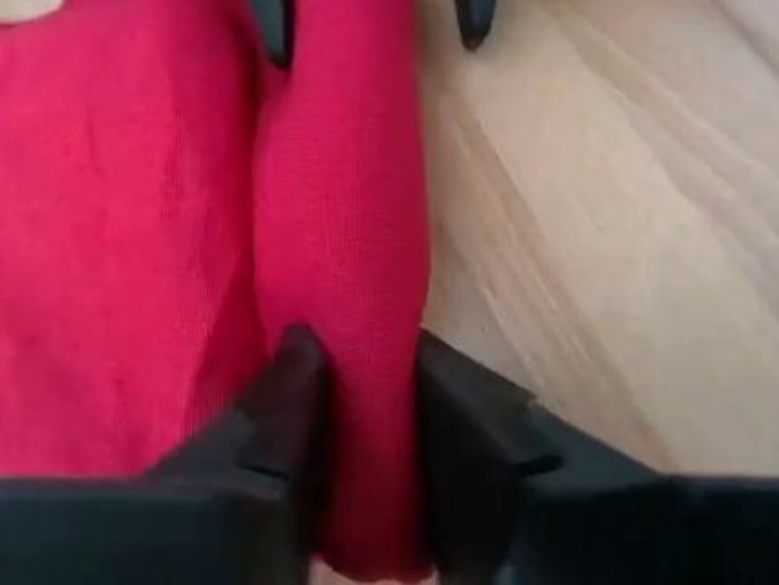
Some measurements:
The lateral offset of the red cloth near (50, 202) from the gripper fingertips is 7.5 cm to the left.
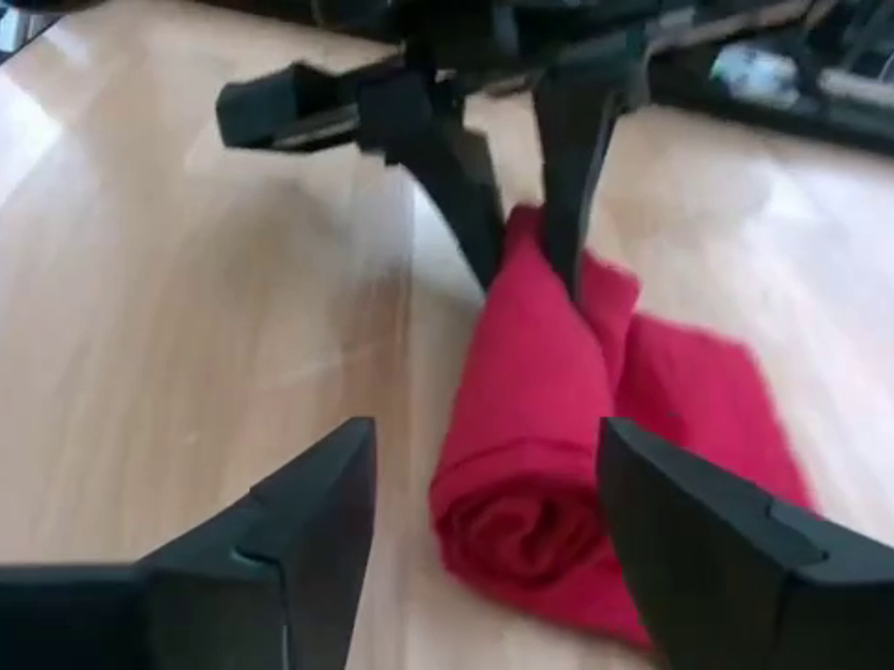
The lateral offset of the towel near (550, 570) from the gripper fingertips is 1.7 cm to the right.
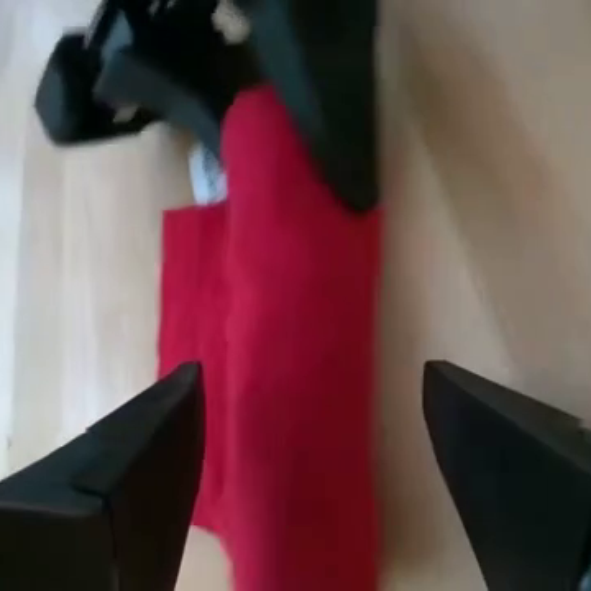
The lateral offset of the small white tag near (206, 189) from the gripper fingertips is 3.3 cm to the left.
